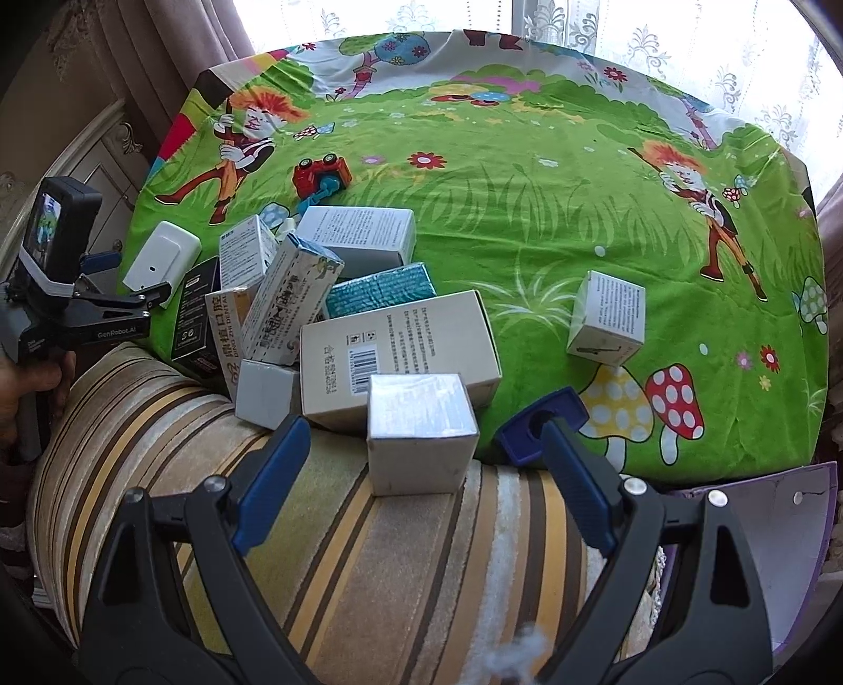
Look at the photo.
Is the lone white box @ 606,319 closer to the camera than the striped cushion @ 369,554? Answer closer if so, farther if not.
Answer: Farther
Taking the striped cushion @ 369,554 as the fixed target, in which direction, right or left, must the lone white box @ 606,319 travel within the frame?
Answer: Left
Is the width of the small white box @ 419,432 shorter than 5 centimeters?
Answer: Yes
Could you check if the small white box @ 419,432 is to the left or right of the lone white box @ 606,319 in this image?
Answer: Left
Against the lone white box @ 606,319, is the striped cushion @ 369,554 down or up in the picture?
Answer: Down
